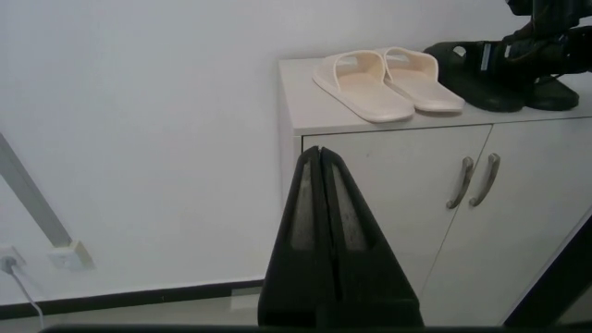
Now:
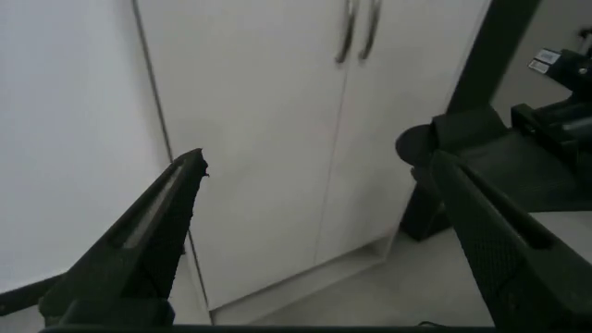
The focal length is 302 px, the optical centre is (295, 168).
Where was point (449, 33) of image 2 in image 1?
[573, 185]
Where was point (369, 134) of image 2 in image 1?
[467, 252]
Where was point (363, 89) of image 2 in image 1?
[469, 222]
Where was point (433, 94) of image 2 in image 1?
[545, 228]
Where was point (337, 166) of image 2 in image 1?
[431, 270]
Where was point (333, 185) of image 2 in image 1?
[424, 282]
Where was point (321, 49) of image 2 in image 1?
[436, 199]
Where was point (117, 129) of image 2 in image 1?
[263, 190]
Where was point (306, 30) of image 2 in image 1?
[426, 189]
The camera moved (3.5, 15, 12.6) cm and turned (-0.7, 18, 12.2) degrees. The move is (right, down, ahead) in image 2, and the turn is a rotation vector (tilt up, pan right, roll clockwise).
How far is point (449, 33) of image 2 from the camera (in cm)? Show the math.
In image 1: (573, 185)
Lens distortion: small
Corrected for the turn = (573, 185) rotated by (0.7, -18, -12.2) degrees = (432, 139)
Parallax in y = 139 - 33 = 106 px
Pixels from centre = 139 - 168 = -29 px
Depth = (focal length * move down - pixels from centre * move ahead) / parallax = (302 * 15 - (-29) * 12.6) / 106 = (4530 - (-365.4)) / 106 = 4895.4 / 106 = 46.2 cm
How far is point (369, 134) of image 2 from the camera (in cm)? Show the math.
In image 1: (467, 252)
Lens distortion: small
Corrected for the turn = (467, 252) rotated by (0.7, -18, -12.2) degrees = (369, 214)
Parallax in y = 214 - 134 = 80 px
Pixels from centre = 214 - 168 = 46 px
Depth = (focal length * move down - pixels from centre * move ahead) / parallax = (302 * 15 - 46 * 12.6) / 80 = (4530 - 579.6) / 80 = 3950.4 / 80 = 49.4 cm
